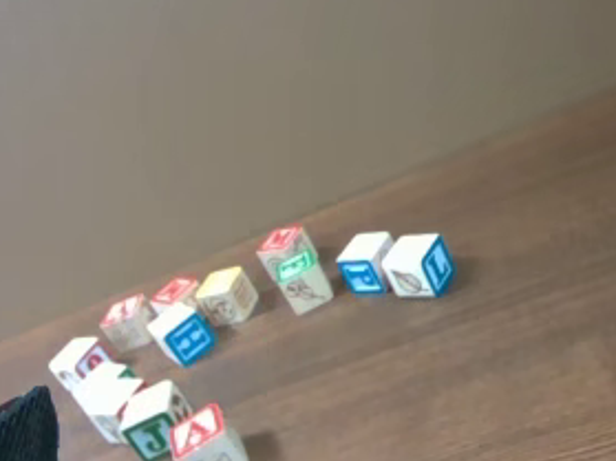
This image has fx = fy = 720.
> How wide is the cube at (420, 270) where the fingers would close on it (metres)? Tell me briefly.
Side to side, the width of the cube at (420, 270) is about 0.045 m.
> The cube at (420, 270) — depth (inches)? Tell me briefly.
The z-distance from the camera to the cube at (420, 270) is 17.4 in.
